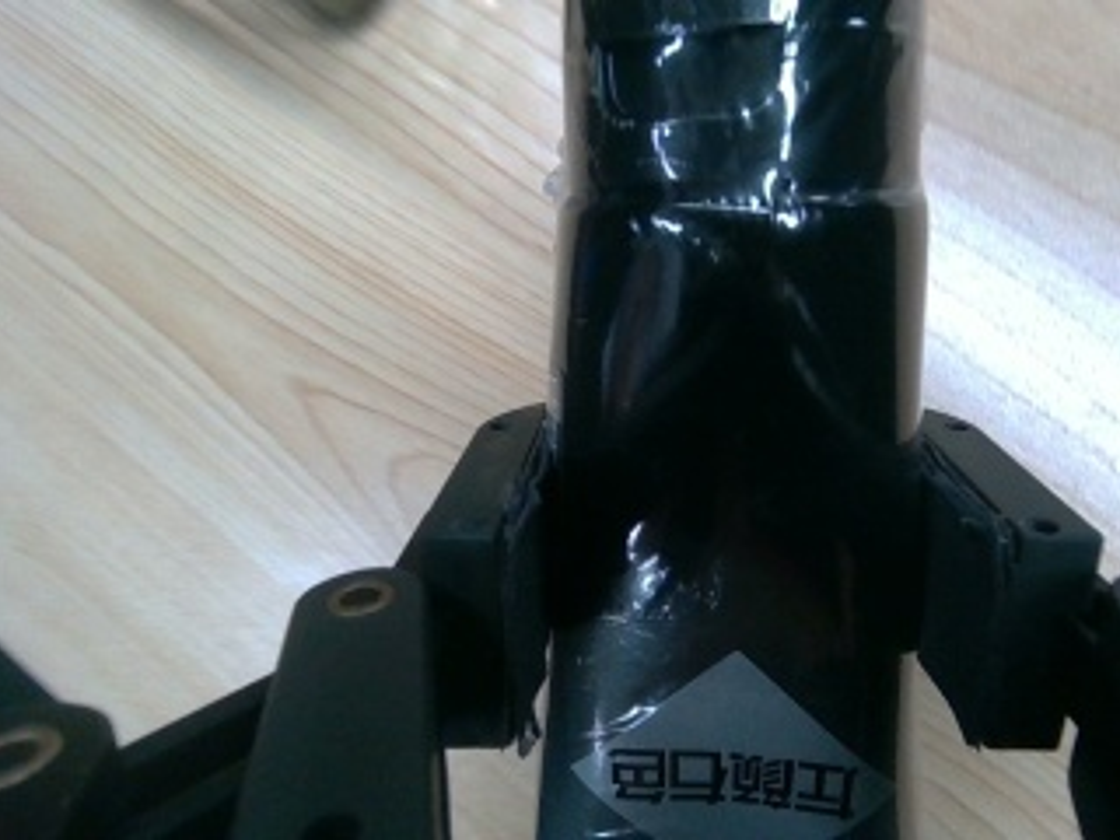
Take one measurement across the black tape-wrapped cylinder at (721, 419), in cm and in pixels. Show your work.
Real size ≈ 3.9 cm
Edge pixels: (550, 415), (914, 424)
Size in pixels = √((914 - 550)² + (424 - 415)²) = 364 px
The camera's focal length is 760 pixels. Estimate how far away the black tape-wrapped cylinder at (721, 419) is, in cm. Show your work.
Distance from the camera = focal length × real size / size in pixels = 760 × 3.9 / 364 = 8.1 cm
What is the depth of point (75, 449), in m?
0.186
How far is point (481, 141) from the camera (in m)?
0.167
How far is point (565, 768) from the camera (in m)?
0.081
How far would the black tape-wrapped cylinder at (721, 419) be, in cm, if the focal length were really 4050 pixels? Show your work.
Distance from the camera = focal length × real size / size in pixels = 4050 × 3.9 / 364 = 43.4 cm
